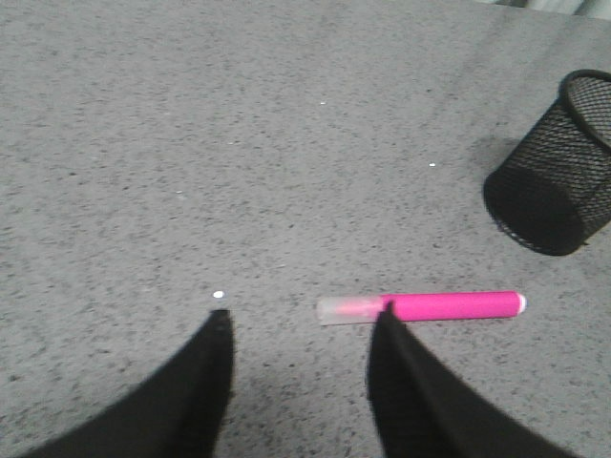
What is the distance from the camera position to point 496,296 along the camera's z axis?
28.5 centimetres

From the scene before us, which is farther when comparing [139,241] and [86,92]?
[86,92]

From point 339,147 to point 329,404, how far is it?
0.605ft

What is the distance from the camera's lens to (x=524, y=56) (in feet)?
1.671

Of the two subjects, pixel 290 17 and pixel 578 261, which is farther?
pixel 290 17

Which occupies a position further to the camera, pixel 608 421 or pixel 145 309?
pixel 608 421

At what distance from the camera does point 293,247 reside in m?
0.287

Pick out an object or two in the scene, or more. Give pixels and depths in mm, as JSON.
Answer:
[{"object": "pen", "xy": [421, 307], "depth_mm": 269}, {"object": "bin", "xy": [557, 172], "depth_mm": 296}]

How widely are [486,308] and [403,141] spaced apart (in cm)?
14.9

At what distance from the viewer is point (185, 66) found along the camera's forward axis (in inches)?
14.25

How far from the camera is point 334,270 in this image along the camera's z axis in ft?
0.932

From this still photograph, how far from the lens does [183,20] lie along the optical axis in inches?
15.59

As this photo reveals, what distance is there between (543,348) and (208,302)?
202 millimetres

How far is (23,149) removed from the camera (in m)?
0.281

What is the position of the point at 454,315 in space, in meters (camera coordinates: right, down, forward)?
(0.087, 0.062, 0.276)

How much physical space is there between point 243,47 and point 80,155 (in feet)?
0.559

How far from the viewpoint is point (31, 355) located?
216mm

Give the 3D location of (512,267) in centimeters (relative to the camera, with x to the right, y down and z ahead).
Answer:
(14.0, 3.9, 32.1)
